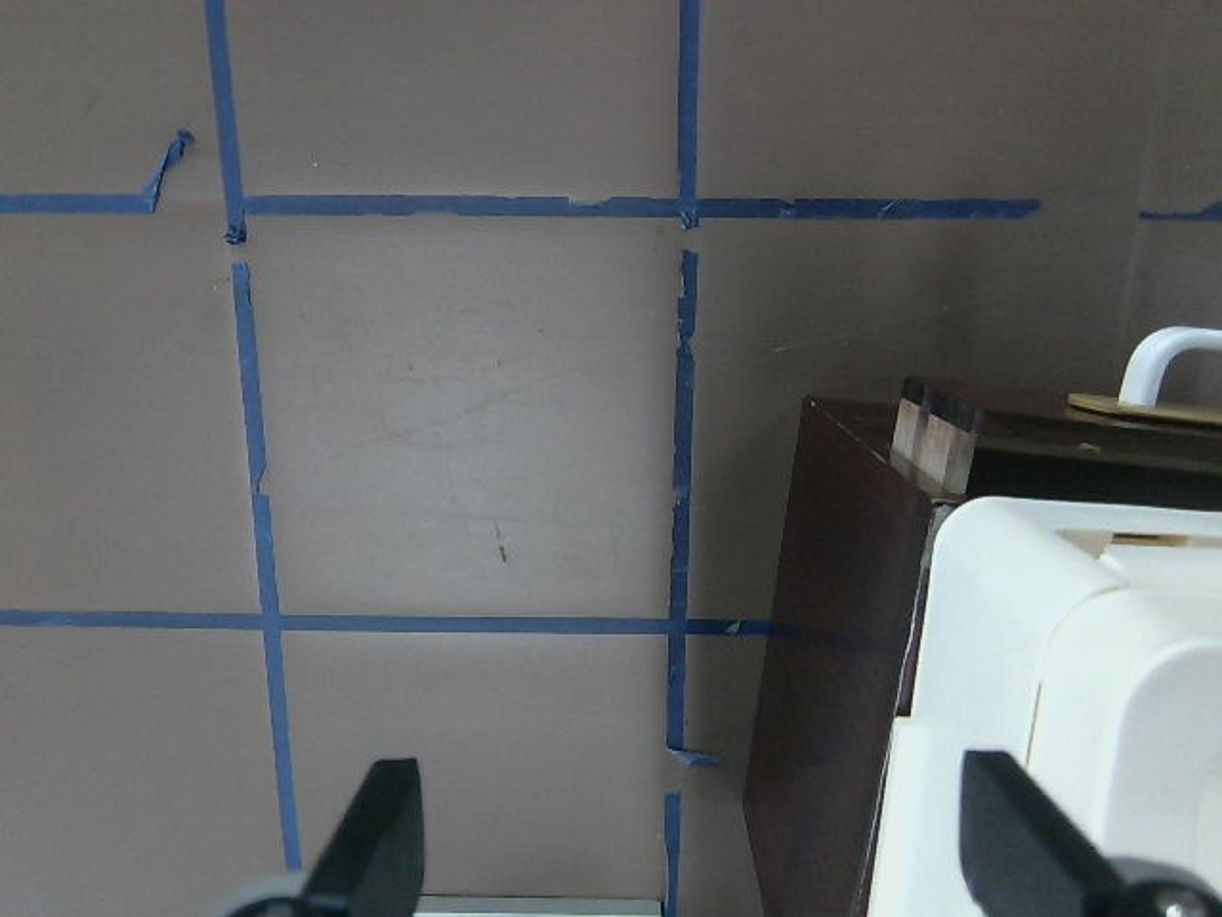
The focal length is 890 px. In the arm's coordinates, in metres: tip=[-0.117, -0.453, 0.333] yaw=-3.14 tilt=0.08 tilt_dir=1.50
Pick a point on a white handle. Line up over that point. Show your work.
White handle: at (1165, 344)
Going straight down, the gripper lands at: (646, 445)
Offset right in the image ≈ 0.209 m
Offset up in the image ≈ 0.060 m
Image right, in the arm's axes = (cos(yaw), sin(yaw)) = (cos(-3.14), sin(-3.14)) = (-1.000, -0.002)
Image up, in the arm's axes = (-sin(yaw), cos(yaw)) = (0.002, -1.000)
Move = offset right × image right + offset up × image up = 0.209 × (-1.000, -0.002) + 0.060 × (0.002, -1.000) = (-0.209, -0.060) m
New position = tip + move = (-0.117, -0.453) + (-0.209, -0.060) = (-0.326, -0.513) m
Distance to move = √((-0.209)² + (-0.060)²) = 0.217 m
Lined up before moving (within 0.02 m)? 0.217 ≥ 0.02, so no
